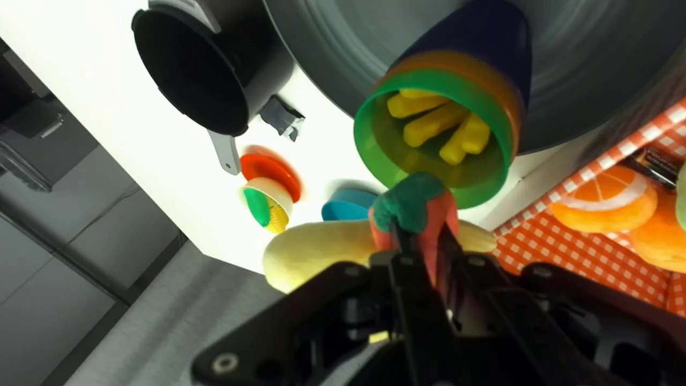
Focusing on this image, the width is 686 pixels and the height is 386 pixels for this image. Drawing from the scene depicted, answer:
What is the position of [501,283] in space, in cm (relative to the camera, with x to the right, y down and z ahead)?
(4.4, 2.5, 11.1)

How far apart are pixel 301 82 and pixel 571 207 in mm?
254

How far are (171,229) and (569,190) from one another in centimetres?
308.5

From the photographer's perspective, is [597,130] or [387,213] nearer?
[387,213]

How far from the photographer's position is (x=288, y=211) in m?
0.514

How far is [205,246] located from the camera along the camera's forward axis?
1.016m

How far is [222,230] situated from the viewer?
0.849m

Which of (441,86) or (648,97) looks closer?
(441,86)

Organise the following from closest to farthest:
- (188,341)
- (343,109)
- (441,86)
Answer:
(441,86), (343,109), (188,341)

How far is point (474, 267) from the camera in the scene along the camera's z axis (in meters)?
0.124

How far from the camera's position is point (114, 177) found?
2495 millimetres

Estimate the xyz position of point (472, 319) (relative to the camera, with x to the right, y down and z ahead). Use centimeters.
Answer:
(3.7, 3.6, 11.4)

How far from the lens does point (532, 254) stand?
0.297m

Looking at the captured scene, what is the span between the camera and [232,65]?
288mm

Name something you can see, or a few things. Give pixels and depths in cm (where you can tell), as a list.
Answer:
- banana plush toy [322,249]
- red plate [274,174]: 51.7 cm

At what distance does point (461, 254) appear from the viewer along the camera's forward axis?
0.133 meters

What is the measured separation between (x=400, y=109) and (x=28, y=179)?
2414mm
